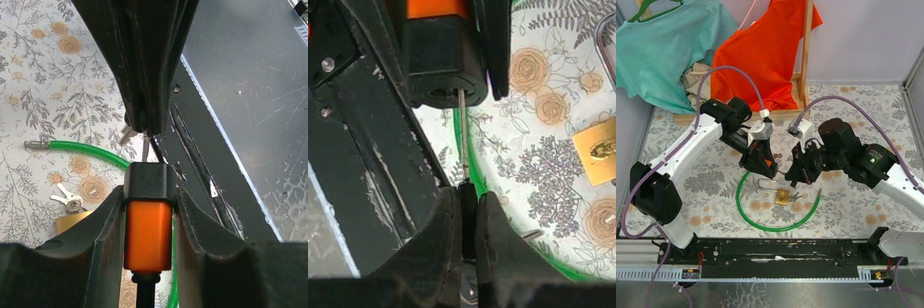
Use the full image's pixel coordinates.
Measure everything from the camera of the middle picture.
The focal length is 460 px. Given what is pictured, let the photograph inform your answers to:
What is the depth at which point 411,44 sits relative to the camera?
120 millimetres

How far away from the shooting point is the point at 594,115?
375 millimetres

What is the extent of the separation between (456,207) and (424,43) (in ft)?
0.146

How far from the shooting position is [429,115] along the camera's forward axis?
43.4 cm

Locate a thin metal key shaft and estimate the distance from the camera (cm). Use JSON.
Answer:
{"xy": [460, 100], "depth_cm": 13.5}

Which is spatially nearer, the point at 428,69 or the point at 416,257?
the point at 416,257

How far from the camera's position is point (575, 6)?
38.3 cm

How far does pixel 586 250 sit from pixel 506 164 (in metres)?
0.098

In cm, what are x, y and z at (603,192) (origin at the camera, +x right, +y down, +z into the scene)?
(11.6, 3.1, 37.0)

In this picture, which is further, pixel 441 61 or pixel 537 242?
pixel 537 242

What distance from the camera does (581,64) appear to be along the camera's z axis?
1.247 ft

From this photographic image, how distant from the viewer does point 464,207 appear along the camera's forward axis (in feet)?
0.413

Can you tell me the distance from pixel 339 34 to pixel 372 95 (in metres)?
0.073

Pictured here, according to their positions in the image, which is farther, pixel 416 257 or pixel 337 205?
pixel 337 205

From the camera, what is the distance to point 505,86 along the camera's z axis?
14.6 centimetres

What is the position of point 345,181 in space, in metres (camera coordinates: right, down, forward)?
(-0.117, 0.028, 0.465)

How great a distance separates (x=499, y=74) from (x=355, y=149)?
1.123 ft

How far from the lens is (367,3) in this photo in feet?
0.396
